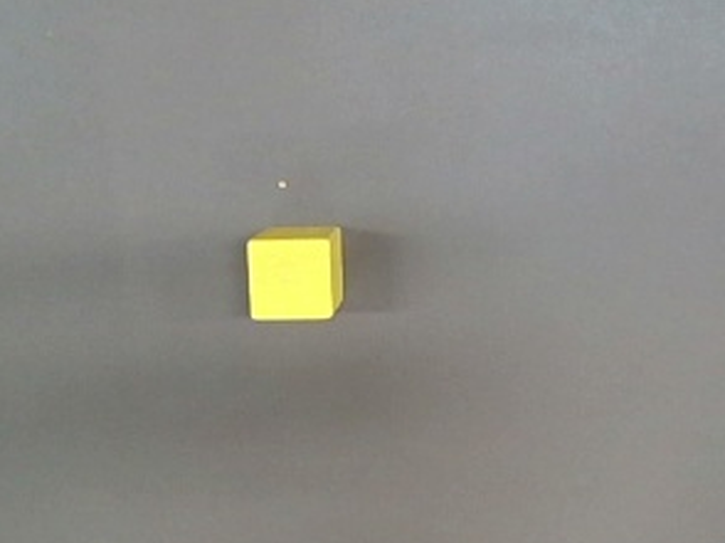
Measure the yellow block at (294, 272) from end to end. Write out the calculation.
True span ≈ 5.5 cm
Edges: (294, 228), (294, 319)
Apparent span = 319 − 228 = 91 px
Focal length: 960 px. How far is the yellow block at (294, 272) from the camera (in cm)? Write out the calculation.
Distance = focal length × true span / apparent span = 960 × 5.5 / 91 = 58.0 cm
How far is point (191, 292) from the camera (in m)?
0.621
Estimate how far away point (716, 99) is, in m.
0.603
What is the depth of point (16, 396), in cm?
63.1
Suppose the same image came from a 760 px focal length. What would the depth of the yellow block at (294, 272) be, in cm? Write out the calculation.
Distance = focal length × true span / apparent span = 760 × 5.5 / 91 = 45.9 cm
